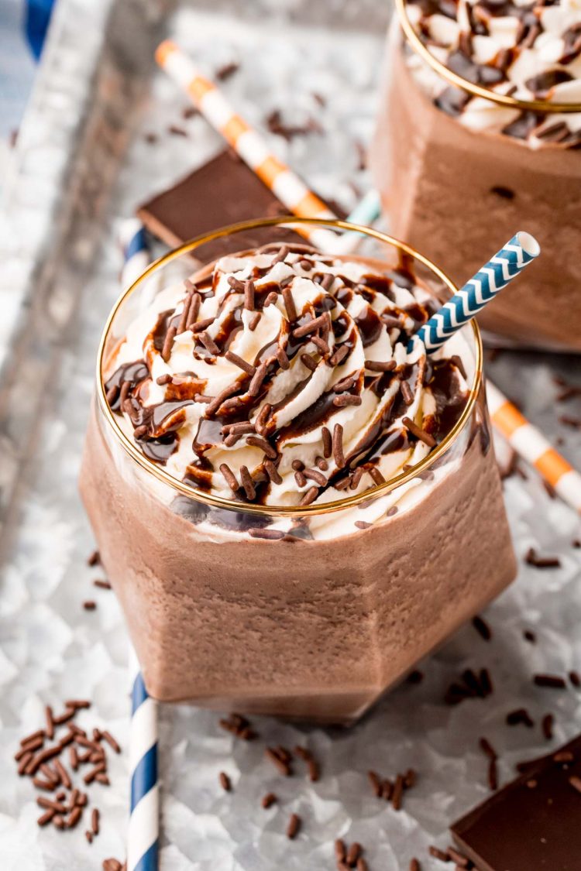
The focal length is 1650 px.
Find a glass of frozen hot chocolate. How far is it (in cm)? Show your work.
Position in the image: (290, 473)
Edge pixels: (273, 218), (314, 720)
Span in the image = √((314 − 273)² + (720 − 218)²) = 504 px
True span ≈ 10.0 cm
Distance from the camera = focal length × true span ÷ span in the image = 1650 × 10.0 ÷ 504 = 32.7 cm
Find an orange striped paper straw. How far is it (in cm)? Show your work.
Position in the image: (247, 144)
Edge pixels: (160, 44), (336, 243)
Span in the image = √((336 − 160)² + (243 − 44)²) = 266 px
True span ≈ 7.6 cm
Distance from the camera = focal length × true span ÷ span in the image = 1650 × 7.6 ÷ 266 = 47.1 cm
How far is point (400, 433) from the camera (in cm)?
32.1
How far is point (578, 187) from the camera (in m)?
0.387
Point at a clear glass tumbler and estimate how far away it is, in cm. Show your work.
Position in the image: (307, 577)
Edge pixels: (97, 542), (512, 552)
Span in the image = √((512 − 97)² + (552 − 542)²) = 415 px
True span ≈ 8.5 cm
Distance from the camera = focal length × true span ÷ span in the image = 1650 × 8.5 ÷ 415 = 33.8 cm
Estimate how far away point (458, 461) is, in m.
0.327
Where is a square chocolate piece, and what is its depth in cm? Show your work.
Position in the image: (216, 208)
Edge pixels: (138, 210), (284, 207)
Span in the image = √((284 − 138)² + (210 − 207)²) = 146 px
True span ≈ 4.1 cm
Distance from the camera = focal length × true span ÷ span in the image = 1650 × 4.1 ÷ 146 = 46.3 cm
